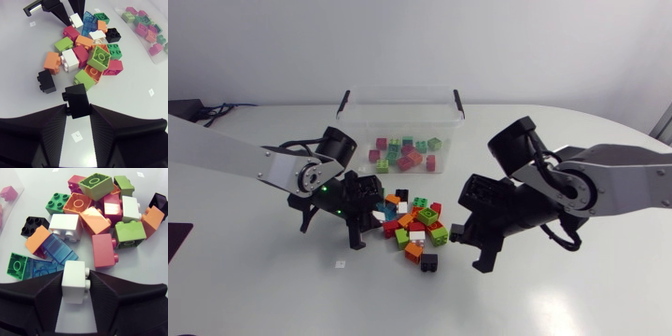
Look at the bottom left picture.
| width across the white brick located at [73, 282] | 0.8 inches |
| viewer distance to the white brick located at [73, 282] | 3.4 inches |
